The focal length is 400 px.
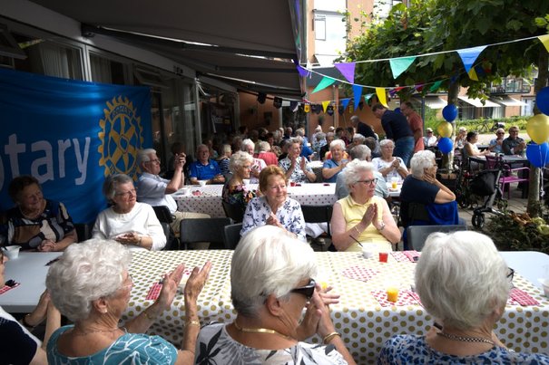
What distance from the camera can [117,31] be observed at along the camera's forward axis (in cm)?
528

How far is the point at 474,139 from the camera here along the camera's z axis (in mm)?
10039

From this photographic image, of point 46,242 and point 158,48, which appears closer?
point 46,242

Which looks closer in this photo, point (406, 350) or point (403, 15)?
point (406, 350)

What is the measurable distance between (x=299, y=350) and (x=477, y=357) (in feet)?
2.01

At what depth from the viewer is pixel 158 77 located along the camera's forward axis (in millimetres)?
8180

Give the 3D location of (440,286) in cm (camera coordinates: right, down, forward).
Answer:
(59, 37, 142)

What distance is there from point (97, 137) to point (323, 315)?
4.42m

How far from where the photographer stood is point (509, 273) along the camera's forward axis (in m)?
1.46

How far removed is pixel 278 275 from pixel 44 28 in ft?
14.6

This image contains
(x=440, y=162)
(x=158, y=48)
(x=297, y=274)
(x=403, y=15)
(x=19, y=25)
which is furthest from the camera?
(x=440, y=162)

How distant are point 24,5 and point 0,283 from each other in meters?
3.21

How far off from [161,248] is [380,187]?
268 centimetres

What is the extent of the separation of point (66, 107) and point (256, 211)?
266 cm

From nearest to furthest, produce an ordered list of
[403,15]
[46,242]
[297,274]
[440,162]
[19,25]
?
[297,274]
[46,242]
[19,25]
[403,15]
[440,162]

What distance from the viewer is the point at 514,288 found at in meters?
2.13

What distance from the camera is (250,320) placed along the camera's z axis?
133cm

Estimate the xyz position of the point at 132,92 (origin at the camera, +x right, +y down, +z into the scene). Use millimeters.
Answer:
(-2185, -1378, 6078)

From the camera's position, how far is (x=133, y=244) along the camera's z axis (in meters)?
3.32

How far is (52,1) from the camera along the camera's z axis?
13.5 ft

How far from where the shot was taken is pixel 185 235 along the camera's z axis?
12.4 feet

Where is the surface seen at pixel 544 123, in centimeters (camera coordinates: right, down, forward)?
(257, -56, 377)

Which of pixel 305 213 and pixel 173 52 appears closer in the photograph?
pixel 305 213
